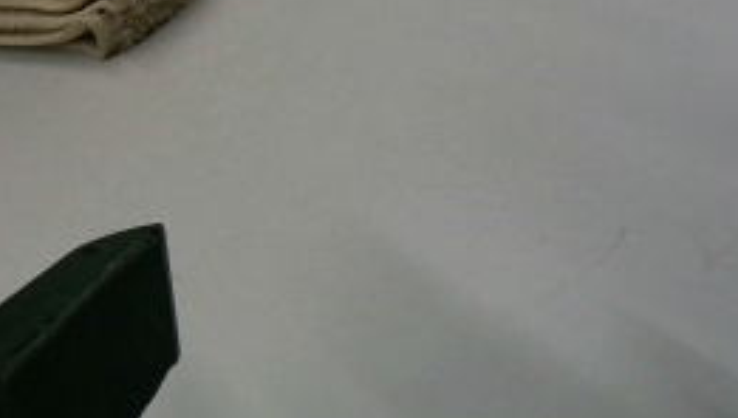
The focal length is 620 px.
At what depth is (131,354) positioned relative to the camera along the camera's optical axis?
0.078 m

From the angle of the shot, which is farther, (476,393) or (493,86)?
(493,86)

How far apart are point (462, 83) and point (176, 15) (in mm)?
114

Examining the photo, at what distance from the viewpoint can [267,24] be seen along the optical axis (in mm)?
208

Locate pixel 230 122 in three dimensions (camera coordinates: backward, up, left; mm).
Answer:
(-185, 26, 41)

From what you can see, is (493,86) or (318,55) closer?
(493,86)

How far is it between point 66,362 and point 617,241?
0.110m

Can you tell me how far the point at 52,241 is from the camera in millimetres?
175

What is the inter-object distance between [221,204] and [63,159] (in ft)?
0.203

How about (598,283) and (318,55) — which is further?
(318,55)

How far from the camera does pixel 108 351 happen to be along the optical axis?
7.3cm

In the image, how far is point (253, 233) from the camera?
160mm

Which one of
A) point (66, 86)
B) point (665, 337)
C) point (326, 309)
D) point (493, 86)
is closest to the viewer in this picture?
point (665, 337)

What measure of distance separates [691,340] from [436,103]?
0.088m

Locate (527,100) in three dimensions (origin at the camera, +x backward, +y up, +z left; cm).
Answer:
(-16.2, 2.9, -4.3)

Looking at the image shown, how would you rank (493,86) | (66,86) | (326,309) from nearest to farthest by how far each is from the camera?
(326,309)
(493,86)
(66,86)

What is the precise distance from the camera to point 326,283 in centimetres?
14.6

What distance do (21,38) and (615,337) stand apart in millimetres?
216

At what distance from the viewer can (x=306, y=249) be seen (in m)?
0.153

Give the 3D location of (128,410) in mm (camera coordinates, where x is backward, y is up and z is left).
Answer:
(-77, -25, 29)

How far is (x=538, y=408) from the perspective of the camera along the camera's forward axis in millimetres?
118

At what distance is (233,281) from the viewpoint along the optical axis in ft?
0.502

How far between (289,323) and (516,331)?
5.1cm
